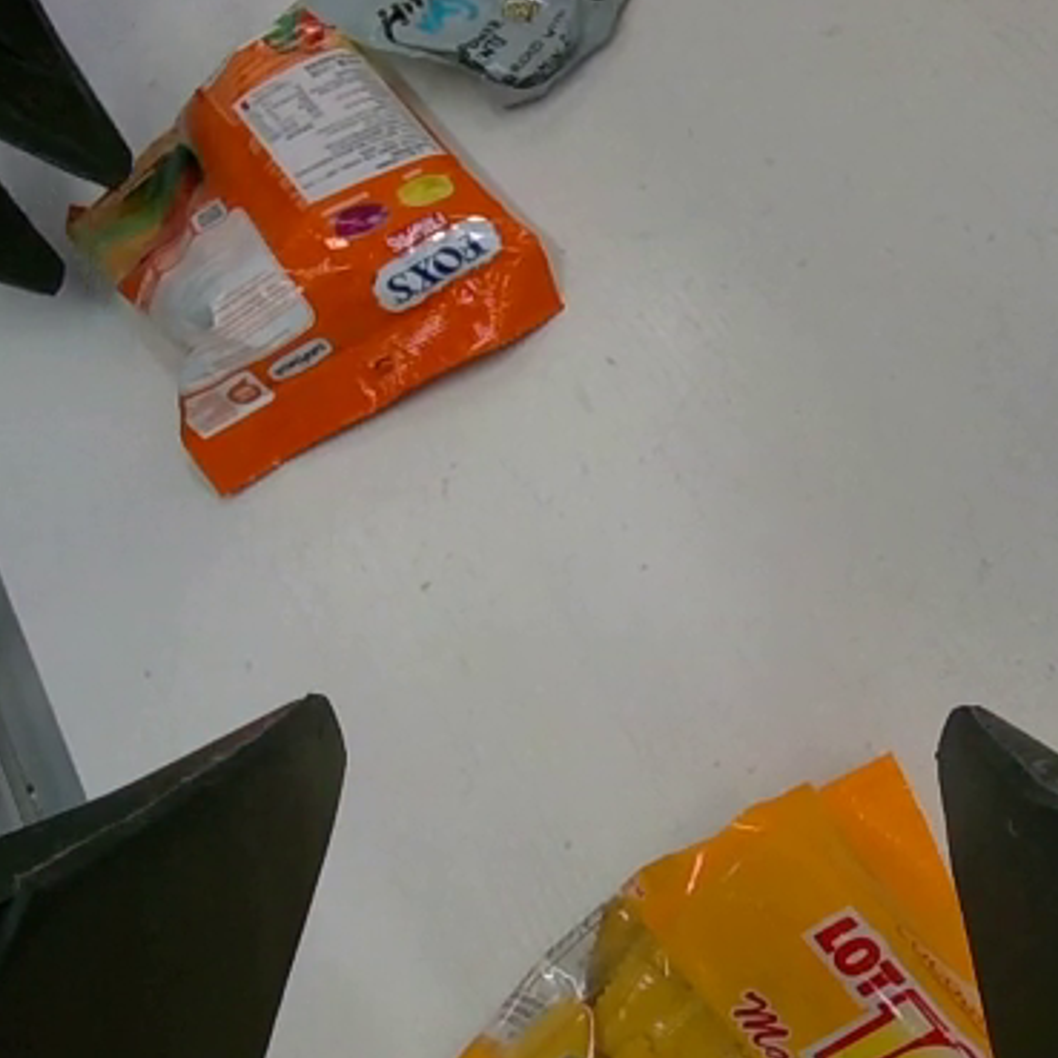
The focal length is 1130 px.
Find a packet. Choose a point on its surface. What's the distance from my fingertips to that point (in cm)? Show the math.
Where the fingertips would meet: at (638, 733), depth ≈ 14.9 cm
Packet: at (325, 262), depth ≈ 36.0 cm
Ahead = object depth - fingertip depth = 36.0 - 14.9 = 21.1 cm
Right of the fingertips ≈ -11.0 cm
Down from the fingertips ≈ -12.8 cm
Straight-line distance = √(ahead² + right² + down²) = √(21.1² + (-11.0)² + (-12.8)²) = 27.0 cm
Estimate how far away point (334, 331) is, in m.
0.36
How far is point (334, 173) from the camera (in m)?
0.37
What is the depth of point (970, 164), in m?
0.36
